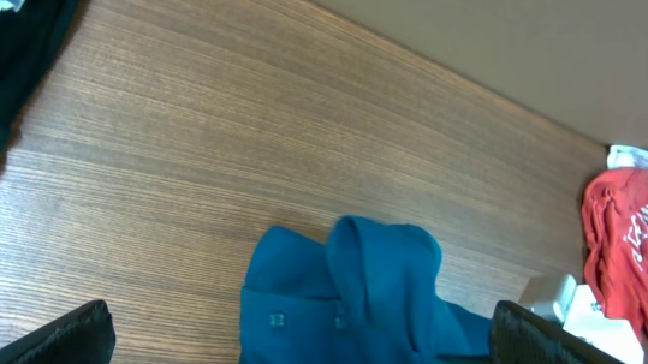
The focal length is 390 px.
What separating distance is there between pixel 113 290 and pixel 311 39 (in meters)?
0.319

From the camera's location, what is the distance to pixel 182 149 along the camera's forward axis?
1.119 feet

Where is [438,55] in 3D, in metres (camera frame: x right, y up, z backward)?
(0.144, 0.160, -0.501)

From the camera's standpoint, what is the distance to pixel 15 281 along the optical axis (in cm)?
26.5

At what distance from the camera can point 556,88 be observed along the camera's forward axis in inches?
20.82

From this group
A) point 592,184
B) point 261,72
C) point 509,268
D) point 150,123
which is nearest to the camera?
point 150,123

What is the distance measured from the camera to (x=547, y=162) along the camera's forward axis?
57.6 cm

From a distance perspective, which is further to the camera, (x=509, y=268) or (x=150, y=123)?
(x=509, y=268)

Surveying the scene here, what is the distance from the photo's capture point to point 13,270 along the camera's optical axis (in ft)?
0.873

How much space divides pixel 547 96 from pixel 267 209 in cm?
43.0

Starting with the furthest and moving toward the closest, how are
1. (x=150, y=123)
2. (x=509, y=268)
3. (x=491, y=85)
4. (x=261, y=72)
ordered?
(x=491, y=85)
(x=509, y=268)
(x=261, y=72)
(x=150, y=123)

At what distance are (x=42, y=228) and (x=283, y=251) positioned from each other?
190mm

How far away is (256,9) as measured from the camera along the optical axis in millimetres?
411

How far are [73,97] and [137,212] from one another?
10.8cm

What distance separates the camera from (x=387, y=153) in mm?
445

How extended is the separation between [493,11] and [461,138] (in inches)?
6.00

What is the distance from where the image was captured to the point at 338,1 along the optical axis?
0.437 metres

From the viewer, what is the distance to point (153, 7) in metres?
0.359

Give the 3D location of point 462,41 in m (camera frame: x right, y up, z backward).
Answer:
(0.164, 0.167, -0.470)

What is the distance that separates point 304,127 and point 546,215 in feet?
1.211

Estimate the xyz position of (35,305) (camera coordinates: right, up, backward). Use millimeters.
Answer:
(-207, -89, -267)

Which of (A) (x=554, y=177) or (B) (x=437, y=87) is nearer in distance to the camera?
(B) (x=437, y=87)

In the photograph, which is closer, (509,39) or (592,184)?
(509,39)
